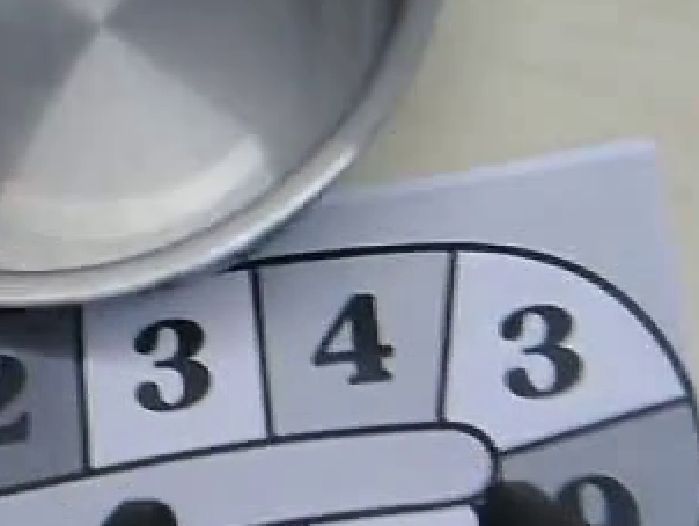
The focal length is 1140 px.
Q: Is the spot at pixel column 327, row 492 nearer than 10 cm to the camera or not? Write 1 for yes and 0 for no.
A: 0
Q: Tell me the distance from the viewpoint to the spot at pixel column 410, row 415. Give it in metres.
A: Its depth is about 0.275 m.
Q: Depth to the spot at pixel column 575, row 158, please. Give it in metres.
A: That's 0.294 m.
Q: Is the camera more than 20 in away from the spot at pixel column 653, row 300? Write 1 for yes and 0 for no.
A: 0
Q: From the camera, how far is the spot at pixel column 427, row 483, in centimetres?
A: Approximately 26.9 cm.
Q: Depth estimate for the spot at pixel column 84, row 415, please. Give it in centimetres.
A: That's 27.7 cm.
